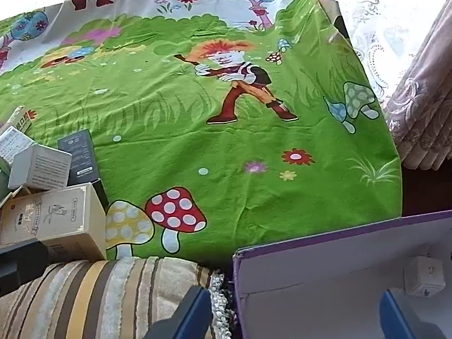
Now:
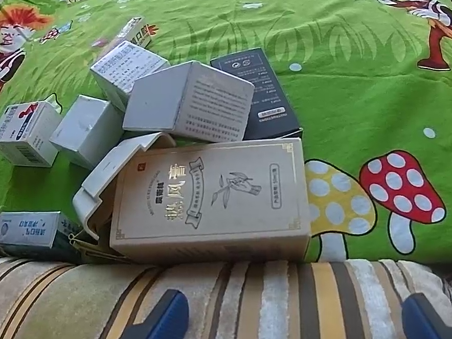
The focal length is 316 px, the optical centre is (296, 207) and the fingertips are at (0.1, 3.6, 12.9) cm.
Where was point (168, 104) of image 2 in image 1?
[24, 170]
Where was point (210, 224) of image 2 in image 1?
[42, 232]
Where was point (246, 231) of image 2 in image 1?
[58, 233]
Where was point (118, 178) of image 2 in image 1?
[1, 214]
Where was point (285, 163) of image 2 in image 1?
[80, 197]
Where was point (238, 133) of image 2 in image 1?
[63, 184]
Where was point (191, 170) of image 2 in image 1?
[36, 206]
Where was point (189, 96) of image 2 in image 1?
[33, 165]
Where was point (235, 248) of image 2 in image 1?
[59, 250]
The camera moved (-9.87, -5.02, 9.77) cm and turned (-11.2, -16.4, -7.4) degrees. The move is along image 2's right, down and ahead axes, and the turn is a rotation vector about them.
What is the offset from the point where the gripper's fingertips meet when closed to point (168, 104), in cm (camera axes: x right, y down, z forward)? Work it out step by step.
Same point in image 1: (24, 170)
Lens distortion: too large to triangulate
Estimated depth: about 14.0 cm
Right of the camera: about -6.3 cm
Down from the camera: about -5.1 cm
From the fingertips = (right, down, depth) - fingertips = (-6.3, -5.1, 14.0) - (0.1, 3.6, 12.9) = (-6.4, -8.7, 1.1) cm
Between the fingers? no
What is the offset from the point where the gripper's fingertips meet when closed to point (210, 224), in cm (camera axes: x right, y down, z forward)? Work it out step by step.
Same point in image 1: (42, 232)
Lens distortion: significant, but it mostly cancels in the depth
Corrected for the turn = (42, 232) rotated by (11.2, 16.4, 7.4) degrees = (167, 148)
Disparity in y = 148 - 224 = -76 px
Pixels from centre = 148 - 207 = -59 px
Depth = (focal length * move down - pixels from centre * move ahead) / disparity = (316 * (-5.02) - (-59) * 9.77) / (-76) = (-1586.32 - (-576.43)) / (-76) = -1009.89 / (-76) = 13.3 cm
Right of the camera = (x - centre x) * depth / focal length = (210 - 296) * 13.3 / 316 = -3.6 cm
Down from the camera = (y - centre y) * depth / focal length = (224 - 207) * 13.3 / 316 = 0.7 cm
From the fingertips = (right, down, depth) - fingertips = (-3.6, 0.7, 13.3) - (0.1, 3.6, 12.9) = (-3.7, -2.9, 0.4) cm
Between the fingers? no
